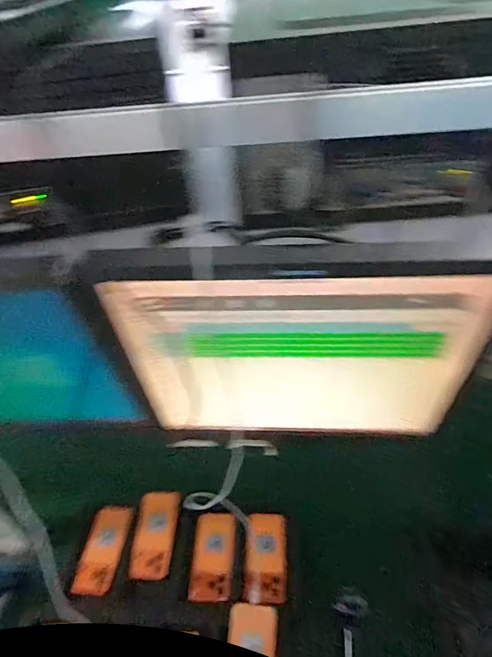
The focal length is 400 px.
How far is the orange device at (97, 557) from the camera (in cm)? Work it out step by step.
Edge pixels: (115, 506), (88, 595)
Physical size: about 19.9 cm
Size in pixels = sqrt((115 - 88)^2 + (595 - 506)^2) = 93 px
Distance from the camera = focal length * physical size / size in pixels = 400 * 19.9 / 93 = 85.6 cm
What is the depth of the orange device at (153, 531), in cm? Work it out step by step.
Edge pixels: (162, 492), (146, 581)
Physical size: about 19.4 cm
Size in pixels = sqrt((162 - 146)^2 + (581 - 492)^2) = 90 px
Distance from the camera = focal length * physical size / size in pixels = 400 * 19.4 / 90 = 86.2 cm
